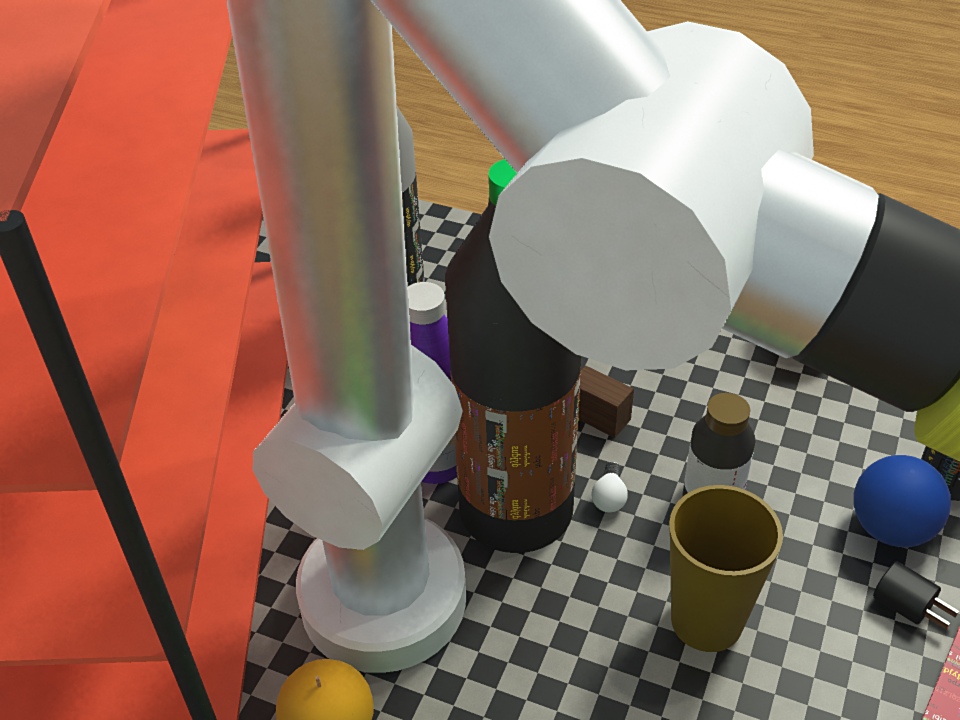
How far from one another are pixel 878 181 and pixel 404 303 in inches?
82.23

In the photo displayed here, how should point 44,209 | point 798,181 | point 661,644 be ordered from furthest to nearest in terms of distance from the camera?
point 661,644 → point 44,209 → point 798,181

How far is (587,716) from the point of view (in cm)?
75.8

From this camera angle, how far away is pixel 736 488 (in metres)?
0.754

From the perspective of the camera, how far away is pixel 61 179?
68.6 cm

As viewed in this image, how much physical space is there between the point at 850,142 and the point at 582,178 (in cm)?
237.0

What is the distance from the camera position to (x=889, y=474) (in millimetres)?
815

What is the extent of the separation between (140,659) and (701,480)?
16.45 inches

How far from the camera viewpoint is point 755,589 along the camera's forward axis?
2.402 ft

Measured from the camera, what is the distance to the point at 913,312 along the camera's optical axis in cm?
39.1

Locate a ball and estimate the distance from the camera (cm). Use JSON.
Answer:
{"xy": [902, 501], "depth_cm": 80.4}

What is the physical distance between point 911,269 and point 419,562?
17.63 inches

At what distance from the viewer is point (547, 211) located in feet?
1.285

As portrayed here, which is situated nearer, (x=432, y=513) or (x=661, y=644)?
(x=661, y=644)

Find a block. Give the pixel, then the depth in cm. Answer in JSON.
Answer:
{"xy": [604, 402], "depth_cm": 91.0}

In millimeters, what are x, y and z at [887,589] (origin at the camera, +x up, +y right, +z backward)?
(-159, 283, -797)

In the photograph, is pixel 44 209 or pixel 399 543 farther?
pixel 399 543

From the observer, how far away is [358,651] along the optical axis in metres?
0.763

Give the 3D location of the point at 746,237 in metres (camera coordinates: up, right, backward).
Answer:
(0.041, 0.089, -0.385)
